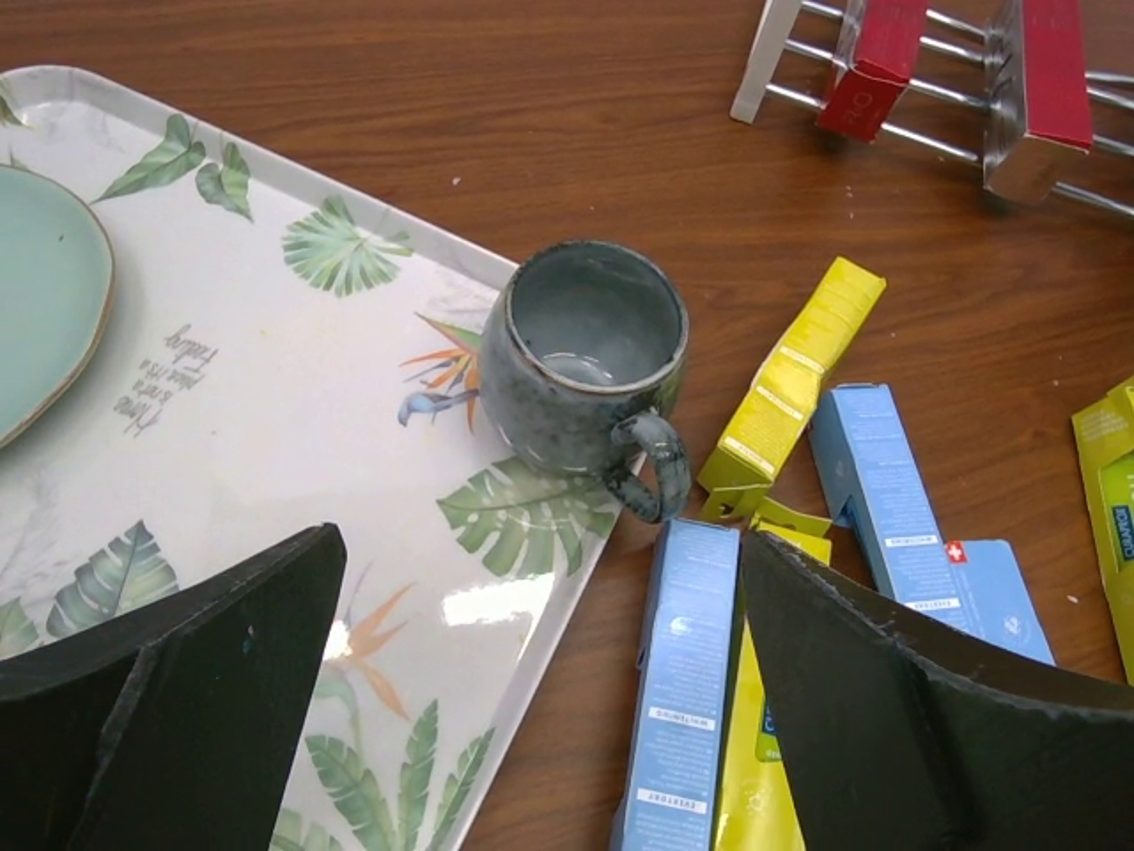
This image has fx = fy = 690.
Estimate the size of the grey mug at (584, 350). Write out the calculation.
True size ≈ 10.5 cm
Opposite edges: (583, 241), (586, 474)
Apparent size = √((586 - 583)² + (474 - 241)²) = 233 px
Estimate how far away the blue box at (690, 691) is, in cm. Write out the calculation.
True size ≈ 3.7 cm
Opposite edges: (639, 684), (729, 697)
Apparent size = √((729 - 639)² + (697 - 684)²) = 91 px
Distance from the camera = focal length · true size / apparent size = 690 · 3.7 / 91 = 28.1 cm
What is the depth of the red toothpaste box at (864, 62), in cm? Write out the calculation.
True size ≈ 5.1 cm
Opposite edges: (835, 55), (911, 74)
Apparent size = √((911 - 835)² + (74 - 55)²) = 78 px
Distance from the camera = focal length · true size / apparent size = 690 · 5.1 / 78 = 45.1 cm
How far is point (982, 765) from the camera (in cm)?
6.3
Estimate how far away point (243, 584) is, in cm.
10.6
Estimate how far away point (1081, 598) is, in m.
0.362
